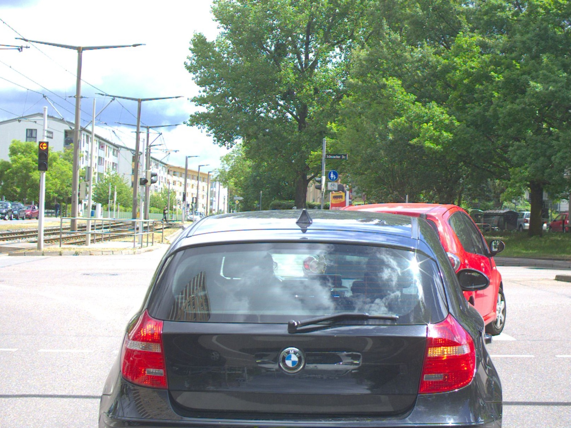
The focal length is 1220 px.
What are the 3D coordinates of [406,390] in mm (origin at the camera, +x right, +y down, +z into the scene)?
(454, 659, 4592)

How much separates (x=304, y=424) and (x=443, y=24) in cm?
4617

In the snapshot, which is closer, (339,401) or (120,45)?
(339,401)

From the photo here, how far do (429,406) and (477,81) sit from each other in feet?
137

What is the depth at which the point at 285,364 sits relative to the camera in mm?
4667

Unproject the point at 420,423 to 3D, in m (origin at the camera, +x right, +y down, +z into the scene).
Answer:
(0.51, 0.79, 4.62)

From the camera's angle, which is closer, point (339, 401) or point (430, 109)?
point (339, 401)

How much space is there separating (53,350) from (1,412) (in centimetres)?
329

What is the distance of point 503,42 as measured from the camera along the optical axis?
149 feet

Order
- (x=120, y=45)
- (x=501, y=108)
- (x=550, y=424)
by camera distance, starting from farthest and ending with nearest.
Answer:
(x=120, y=45) → (x=501, y=108) → (x=550, y=424)

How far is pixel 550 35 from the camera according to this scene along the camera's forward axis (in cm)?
3823

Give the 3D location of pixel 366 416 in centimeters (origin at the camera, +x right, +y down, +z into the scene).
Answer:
(31, 76, 461)

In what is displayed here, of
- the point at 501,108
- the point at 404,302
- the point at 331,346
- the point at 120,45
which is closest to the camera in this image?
the point at 331,346

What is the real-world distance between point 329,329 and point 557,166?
112 feet

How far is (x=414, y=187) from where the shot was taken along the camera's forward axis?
51.0 metres

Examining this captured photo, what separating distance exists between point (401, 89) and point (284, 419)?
40767 mm

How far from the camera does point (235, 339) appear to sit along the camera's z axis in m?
4.77

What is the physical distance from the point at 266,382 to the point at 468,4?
45.6 metres

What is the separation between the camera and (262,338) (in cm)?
481

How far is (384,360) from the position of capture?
465cm

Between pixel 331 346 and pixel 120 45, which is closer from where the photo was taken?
pixel 331 346

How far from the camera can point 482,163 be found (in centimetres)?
5059

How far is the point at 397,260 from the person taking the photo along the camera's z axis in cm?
493
